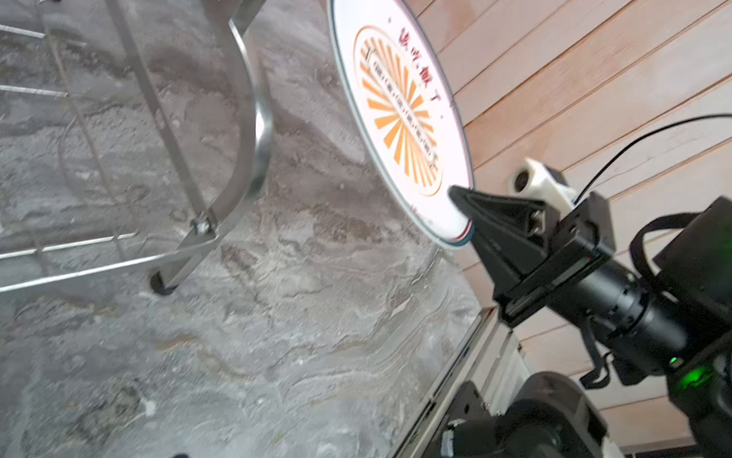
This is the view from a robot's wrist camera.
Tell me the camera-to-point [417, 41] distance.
0.307 m
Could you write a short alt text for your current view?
A robot arm grips a decorated white plate near a metal wire rack on a grey marbled surface.
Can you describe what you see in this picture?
A black robotic gripper holds a white plate with an orange sunburst design and red Chinese characters over a grey marbled surface, with a metal wire rack on the left and pale wood planks on the right.
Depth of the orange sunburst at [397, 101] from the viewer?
0.264 m
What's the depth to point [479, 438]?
0.358 m
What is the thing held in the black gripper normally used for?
It is a plate, normally used for serving or holding food.
